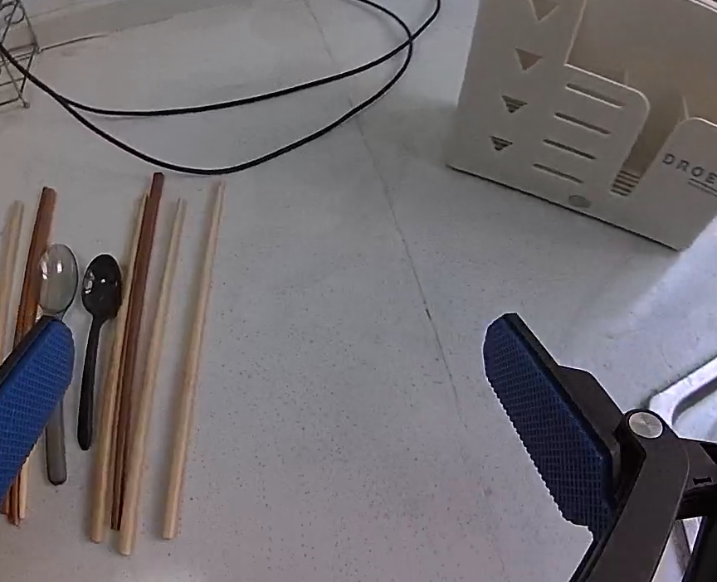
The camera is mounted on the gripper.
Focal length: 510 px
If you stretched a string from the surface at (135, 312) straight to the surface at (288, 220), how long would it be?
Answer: 4.7 inches.
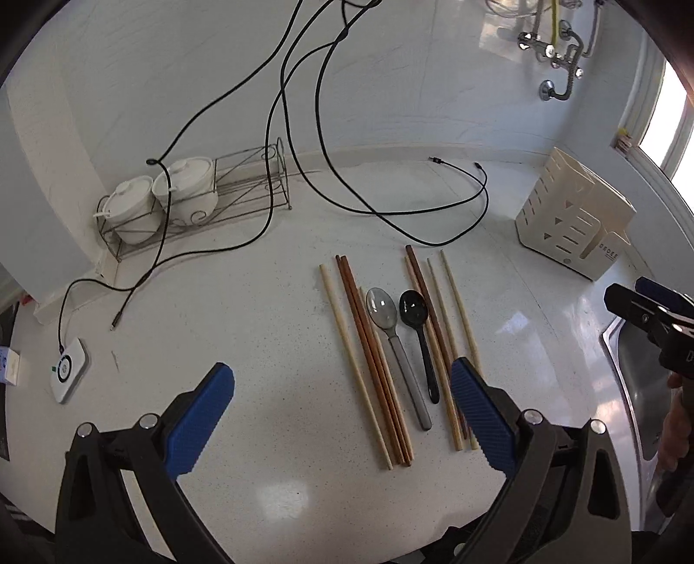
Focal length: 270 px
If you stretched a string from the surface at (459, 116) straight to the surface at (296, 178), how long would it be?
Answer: 14.3 inches.
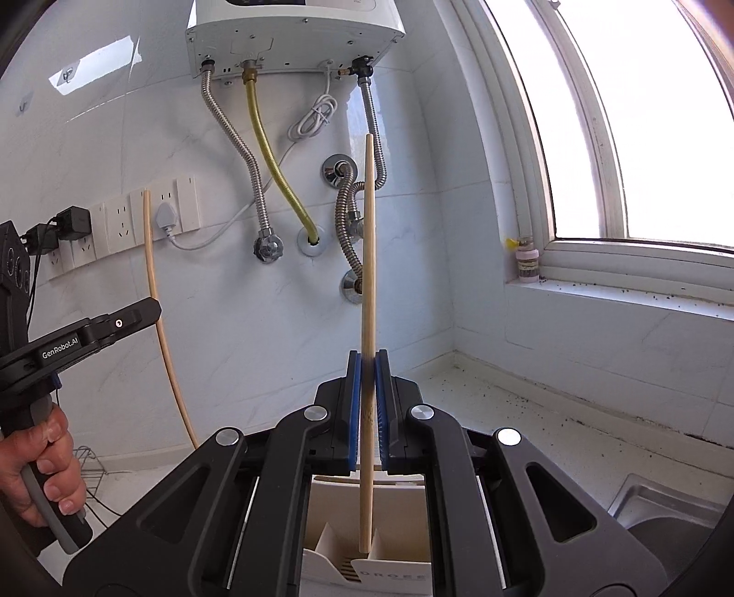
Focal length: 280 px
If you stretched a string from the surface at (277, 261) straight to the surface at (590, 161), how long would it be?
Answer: 22.4 inches.
